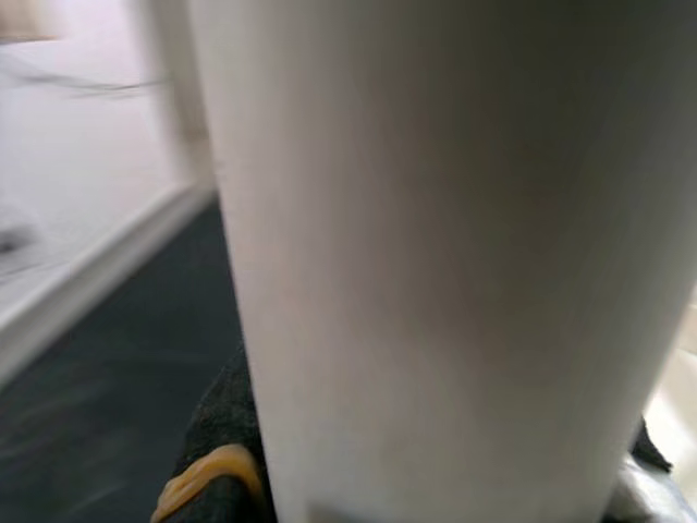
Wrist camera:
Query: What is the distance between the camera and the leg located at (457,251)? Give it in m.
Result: Close to 0.045 m.
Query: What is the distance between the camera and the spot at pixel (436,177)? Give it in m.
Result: Close to 0.042 m.
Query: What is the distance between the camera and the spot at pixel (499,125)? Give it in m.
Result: Close to 0.039 m.
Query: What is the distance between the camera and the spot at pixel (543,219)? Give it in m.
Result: Close to 0.042 m.
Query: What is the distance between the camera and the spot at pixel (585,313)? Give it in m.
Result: Close to 0.050 m.
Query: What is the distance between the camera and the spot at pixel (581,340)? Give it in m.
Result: Close to 0.052 m.
